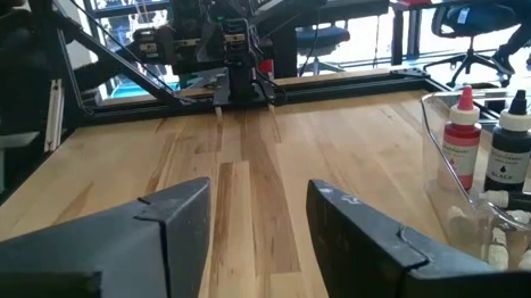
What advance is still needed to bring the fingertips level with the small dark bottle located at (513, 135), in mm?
approximately 243 mm
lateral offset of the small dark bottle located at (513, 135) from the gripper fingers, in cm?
27.2 cm to the right
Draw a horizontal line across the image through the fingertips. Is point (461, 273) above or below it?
below
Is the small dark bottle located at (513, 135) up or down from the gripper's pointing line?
down
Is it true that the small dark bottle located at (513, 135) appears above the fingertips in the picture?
yes
